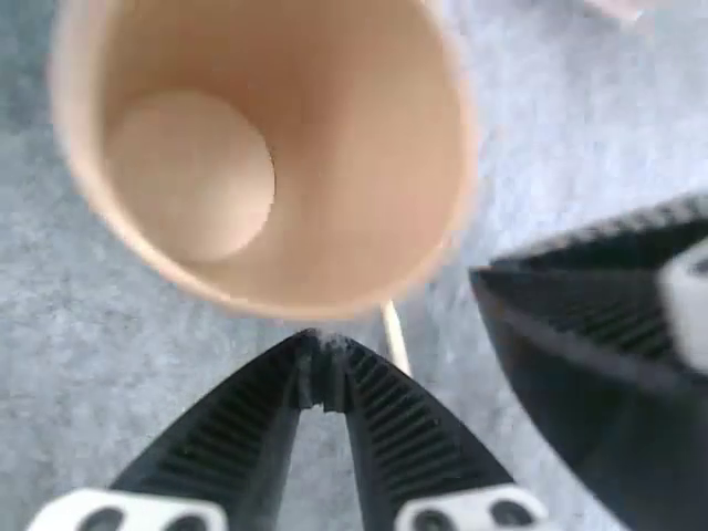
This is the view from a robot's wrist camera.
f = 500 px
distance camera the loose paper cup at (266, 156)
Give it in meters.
0.171

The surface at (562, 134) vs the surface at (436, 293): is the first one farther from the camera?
yes

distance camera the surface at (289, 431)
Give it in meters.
0.108

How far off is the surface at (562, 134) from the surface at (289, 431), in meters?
0.236

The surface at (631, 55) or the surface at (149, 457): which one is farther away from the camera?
surface at (631, 55)

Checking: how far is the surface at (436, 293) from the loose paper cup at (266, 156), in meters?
0.098

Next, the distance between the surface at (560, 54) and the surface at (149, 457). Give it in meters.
0.282

